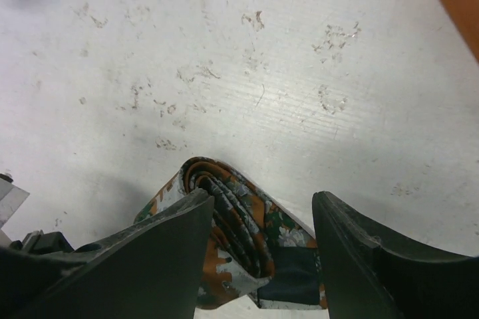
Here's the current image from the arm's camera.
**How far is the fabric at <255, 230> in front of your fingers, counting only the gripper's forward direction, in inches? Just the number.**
0.9

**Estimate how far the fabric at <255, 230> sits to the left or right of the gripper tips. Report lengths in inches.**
0.2 to the left

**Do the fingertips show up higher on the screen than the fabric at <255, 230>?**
yes

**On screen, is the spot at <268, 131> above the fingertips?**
yes

